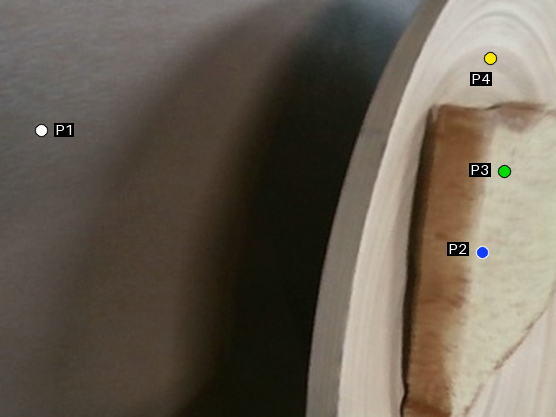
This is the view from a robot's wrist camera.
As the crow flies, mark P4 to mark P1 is 16.2 centimetres.
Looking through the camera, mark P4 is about 23.4 centimetres away.
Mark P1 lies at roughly 14.5 centimetres from the camera.
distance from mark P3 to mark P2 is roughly 2.8 centimetres
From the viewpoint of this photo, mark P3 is 20.2 centimetres away.
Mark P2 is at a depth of 19.9 centimetres.
